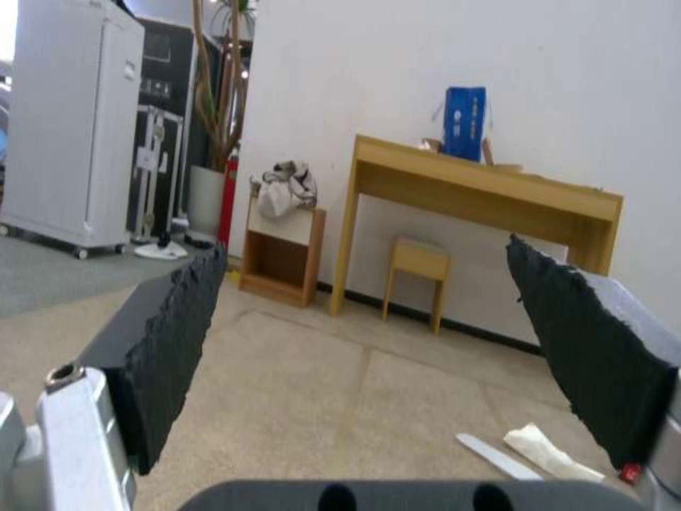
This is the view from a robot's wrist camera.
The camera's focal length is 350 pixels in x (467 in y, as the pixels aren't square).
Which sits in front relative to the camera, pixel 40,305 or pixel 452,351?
pixel 40,305

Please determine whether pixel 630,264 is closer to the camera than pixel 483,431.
Nope

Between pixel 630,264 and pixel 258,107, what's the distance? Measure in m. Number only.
2.50

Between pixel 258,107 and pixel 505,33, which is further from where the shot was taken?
pixel 258,107

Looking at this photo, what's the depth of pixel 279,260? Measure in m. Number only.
2.18

